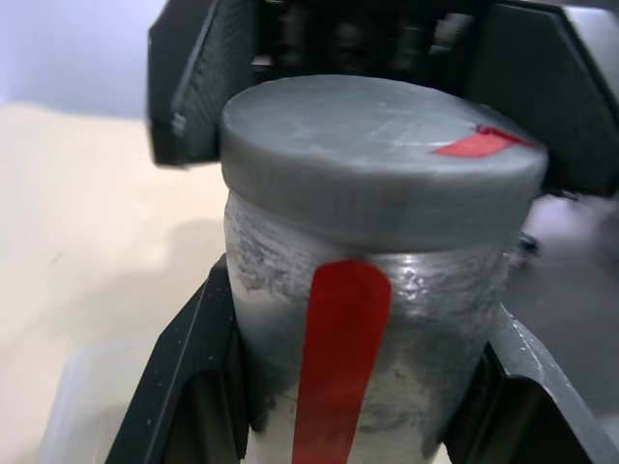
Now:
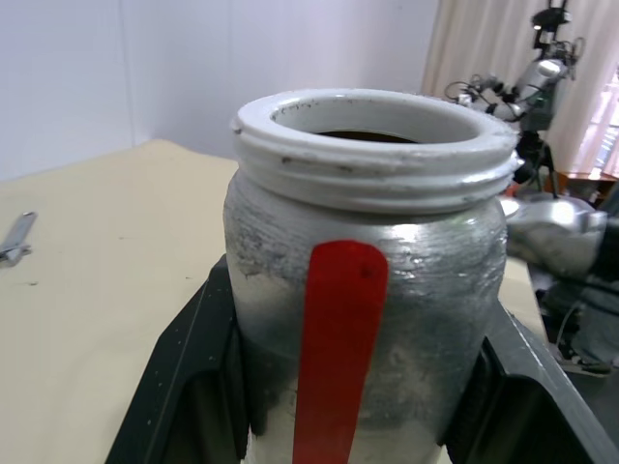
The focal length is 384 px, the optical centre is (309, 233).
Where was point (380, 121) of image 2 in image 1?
moved
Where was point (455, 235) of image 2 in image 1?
moved
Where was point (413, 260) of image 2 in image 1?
moved
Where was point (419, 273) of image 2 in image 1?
moved
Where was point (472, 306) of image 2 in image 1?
on the gripper
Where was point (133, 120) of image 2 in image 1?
out of view
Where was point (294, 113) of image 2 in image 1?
moved
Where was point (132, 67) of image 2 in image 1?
out of view
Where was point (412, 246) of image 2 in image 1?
moved
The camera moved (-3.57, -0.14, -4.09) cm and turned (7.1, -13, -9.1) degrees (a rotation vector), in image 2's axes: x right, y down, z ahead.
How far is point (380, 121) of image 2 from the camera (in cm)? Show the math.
Match in image 1: it moved, so can't triangulate
Depth ≈ 7.0 cm
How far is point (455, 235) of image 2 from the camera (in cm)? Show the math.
Match in image 1: it moved, so can't triangulate
Depth ≈ 5.5 cm
